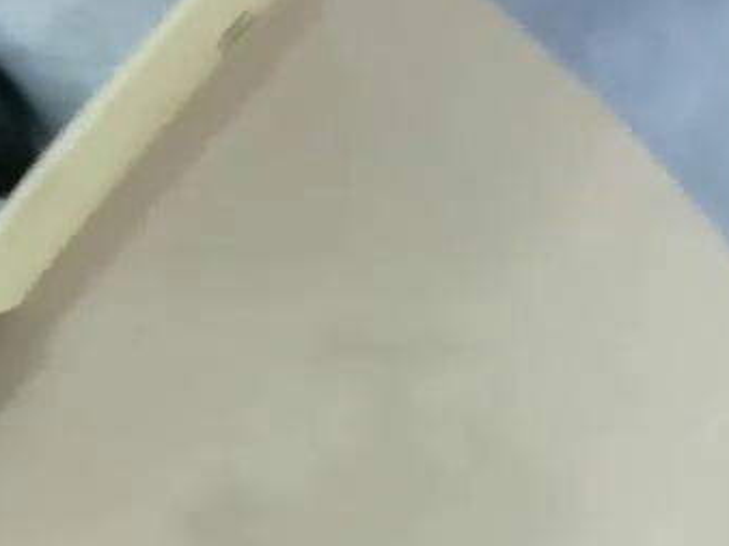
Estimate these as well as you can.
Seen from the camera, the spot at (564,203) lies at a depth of 41.4 cm.
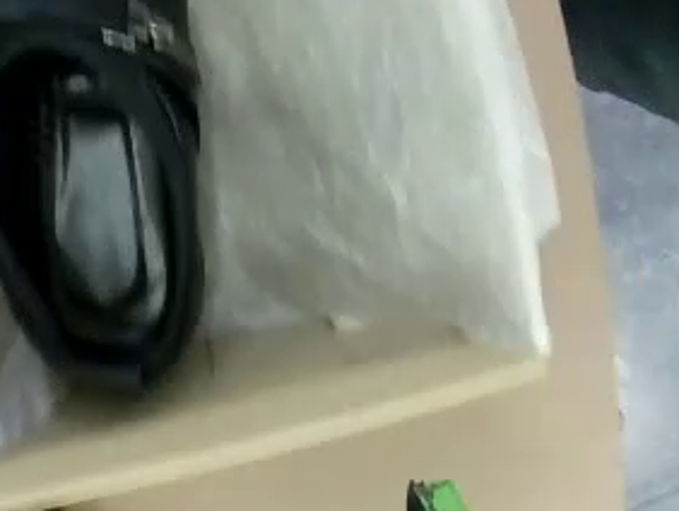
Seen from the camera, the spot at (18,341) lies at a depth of 28.0 cm.
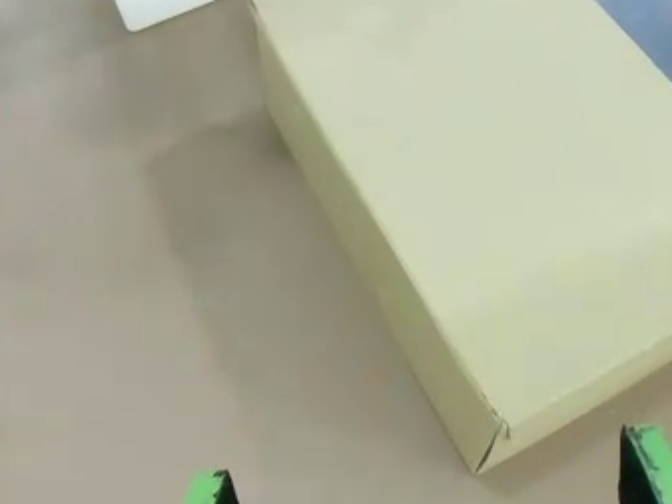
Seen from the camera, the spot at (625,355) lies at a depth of 34.1 cm.
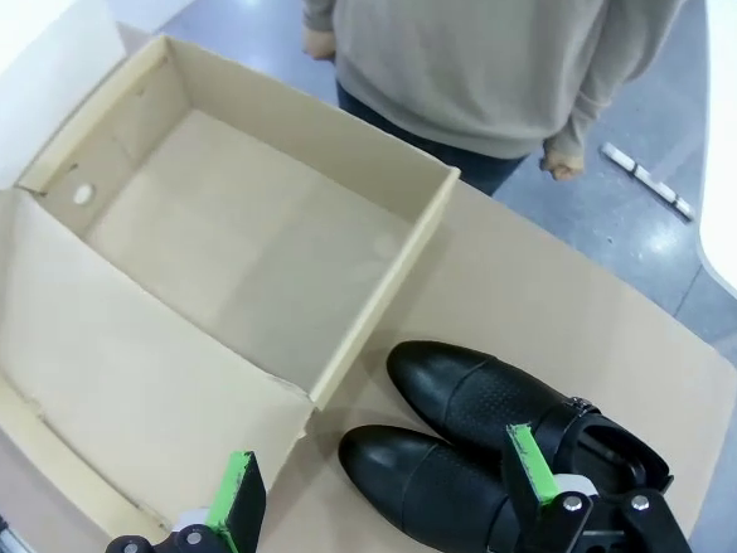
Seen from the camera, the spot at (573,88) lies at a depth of 53.2 cm.
